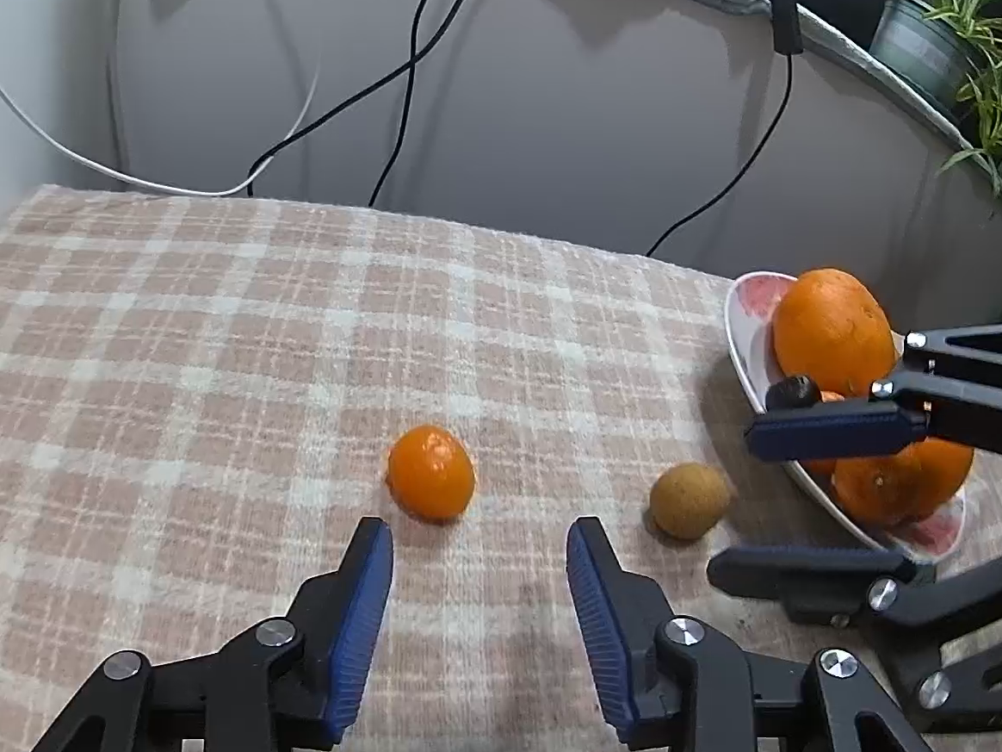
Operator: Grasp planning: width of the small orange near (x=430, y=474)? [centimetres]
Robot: ~2.8 centimetres
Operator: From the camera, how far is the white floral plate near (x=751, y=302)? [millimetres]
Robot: ~242 millimetres
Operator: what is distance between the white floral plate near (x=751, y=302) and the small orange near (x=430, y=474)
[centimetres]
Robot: ~19.1 centimetres
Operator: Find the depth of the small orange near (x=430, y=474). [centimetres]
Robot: ~15.0 centimetres
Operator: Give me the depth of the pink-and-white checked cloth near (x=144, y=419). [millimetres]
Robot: ~153 millimetres
